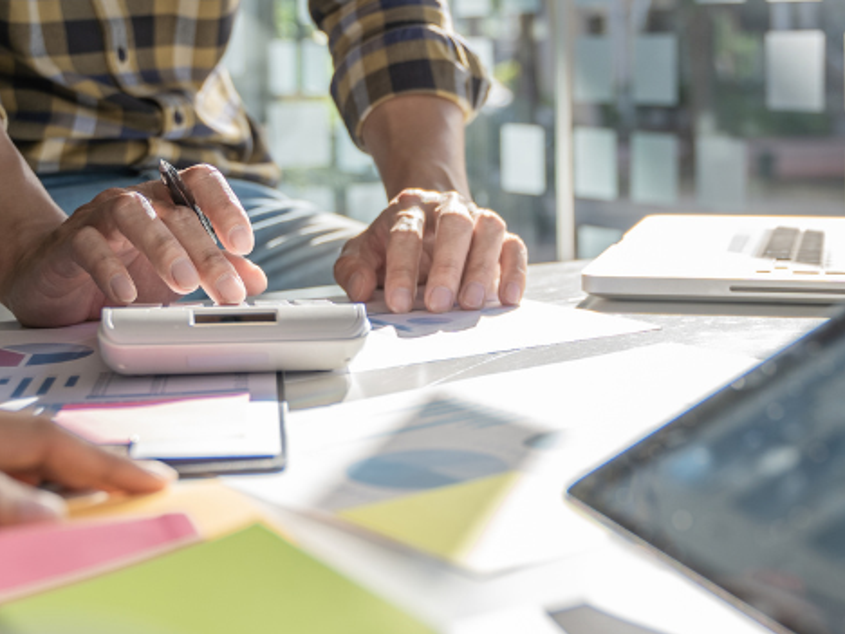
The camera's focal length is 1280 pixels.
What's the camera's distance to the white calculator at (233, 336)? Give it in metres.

0.591

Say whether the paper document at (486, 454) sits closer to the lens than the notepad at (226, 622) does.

No

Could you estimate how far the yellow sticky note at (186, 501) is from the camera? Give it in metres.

0.429

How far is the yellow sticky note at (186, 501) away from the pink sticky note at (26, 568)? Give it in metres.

0.071

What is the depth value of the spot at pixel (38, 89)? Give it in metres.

1.041

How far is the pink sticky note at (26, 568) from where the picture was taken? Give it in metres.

0.365

